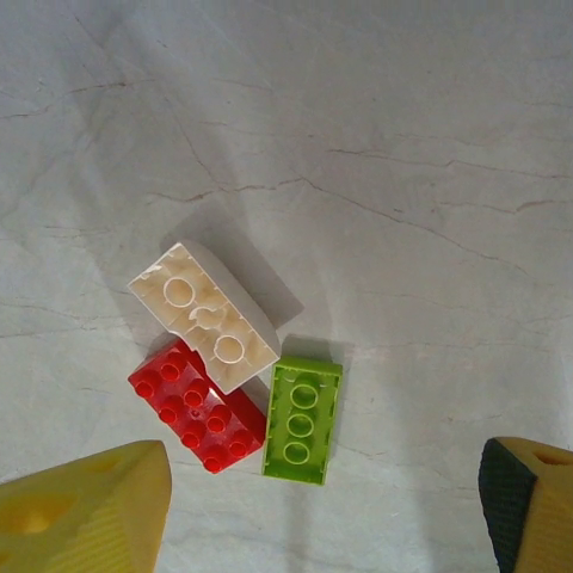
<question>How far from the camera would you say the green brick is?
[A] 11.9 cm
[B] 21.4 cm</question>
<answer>B</answer>
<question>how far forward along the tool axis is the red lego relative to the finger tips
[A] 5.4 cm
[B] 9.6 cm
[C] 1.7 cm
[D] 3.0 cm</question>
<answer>B</answer>
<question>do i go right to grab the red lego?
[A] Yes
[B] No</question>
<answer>B</answer>
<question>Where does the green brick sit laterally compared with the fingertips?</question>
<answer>0.7 cm left</answer>
